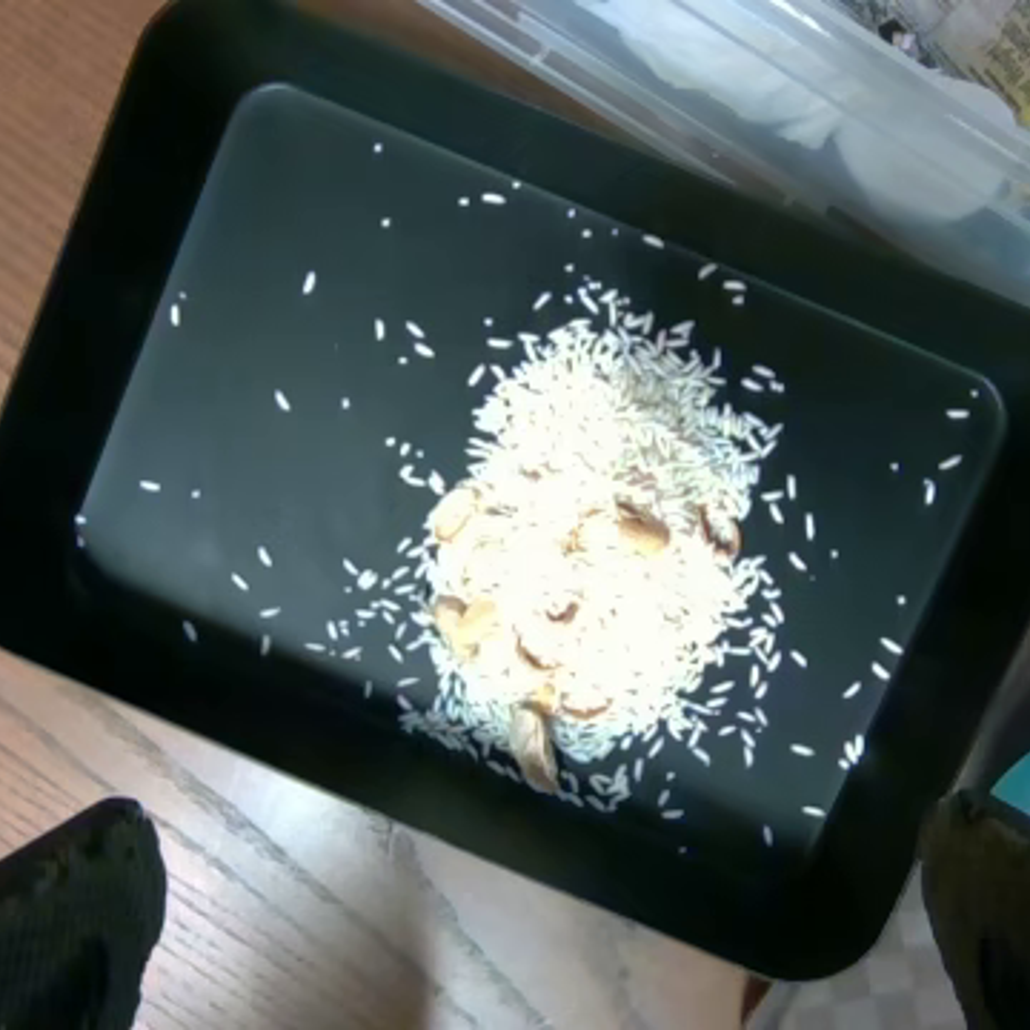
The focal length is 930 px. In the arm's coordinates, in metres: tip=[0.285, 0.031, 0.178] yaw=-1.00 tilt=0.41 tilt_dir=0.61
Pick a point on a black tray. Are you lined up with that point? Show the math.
Black tray: pixel (98, 559)
Where the gripper would land: (540, 604)
Offset right in the picture ≈ -0.137 m
Offset up in the picture ≈ 0.012 m
Picture right, in the arm's axes = (cos(yaw), sin(yaw)) = (cos(-1.00), sin(-1.00)) = (0.540, -0.841)
Picture up, in the arm's axes = (-sin(yaw), cos(yaw)) = (0.841, 0.540)
Move = offset right × picture right + offset up × picture up = -0.137 × (0.540, -0.841) + 0.012 × (0.841, 0.540) = (-0.064, 0.122) m
New position = tip + move = (0.285, 0.031) + (-0.064, 0.122) = (0.221, 0.153) m
Length of the move = √((-0.064)² + 0.122²) = 0.138 m
Lined up (within 0.02 m)? 0.138 ≥ 0.02, so no
